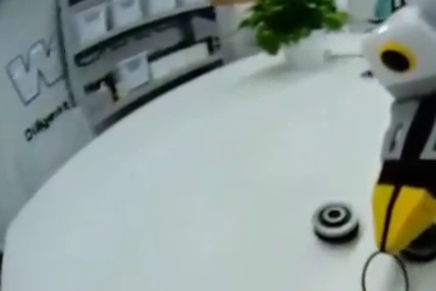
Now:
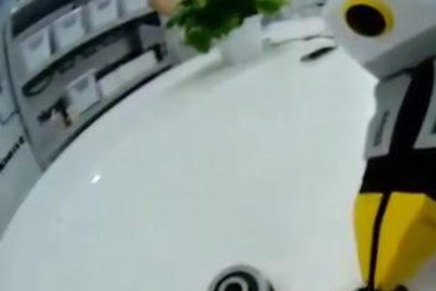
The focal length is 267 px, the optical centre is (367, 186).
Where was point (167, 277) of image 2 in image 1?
[265, 215]
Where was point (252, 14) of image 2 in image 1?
[318, 27]
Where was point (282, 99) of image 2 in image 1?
[349, 107]
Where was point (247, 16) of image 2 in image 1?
[314, 29]
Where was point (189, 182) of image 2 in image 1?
[278, 156]
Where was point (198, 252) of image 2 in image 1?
[293, 200]
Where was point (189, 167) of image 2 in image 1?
[276, 146]
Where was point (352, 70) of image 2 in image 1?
hidden
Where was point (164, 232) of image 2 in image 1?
[260, 187]
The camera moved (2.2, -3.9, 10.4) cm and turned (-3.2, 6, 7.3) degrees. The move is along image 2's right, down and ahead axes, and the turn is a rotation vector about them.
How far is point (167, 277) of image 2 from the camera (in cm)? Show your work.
Same point in image 1: (265, 215)
Lens distortion: too large to triangulate
Estimated depth: about 15.4 cm
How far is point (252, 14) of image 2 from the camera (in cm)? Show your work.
Same point in image 1: (318, 27)
Lens distortion: too large to triangulate
Estimated depth: about 57.4 cm
